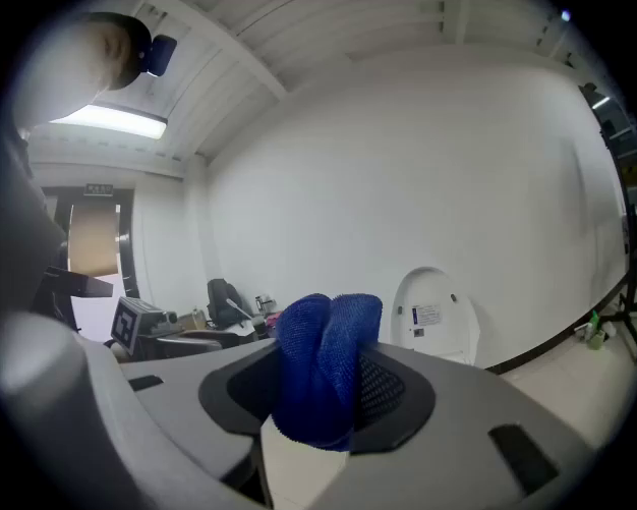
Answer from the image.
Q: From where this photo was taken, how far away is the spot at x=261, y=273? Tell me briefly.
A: The z-distance from the camera to the spot at x=261, y=273 is 129.7 centimeters.
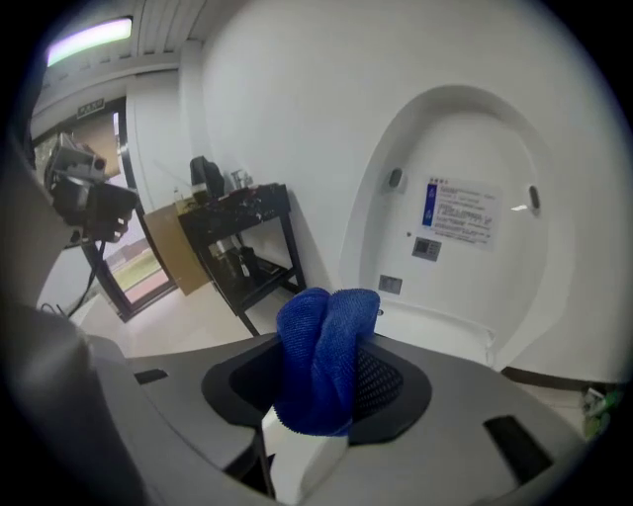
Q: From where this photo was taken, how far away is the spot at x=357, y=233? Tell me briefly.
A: The z-distance from the camera to the spot at x=357, y=233 is 33.1 centimeters.
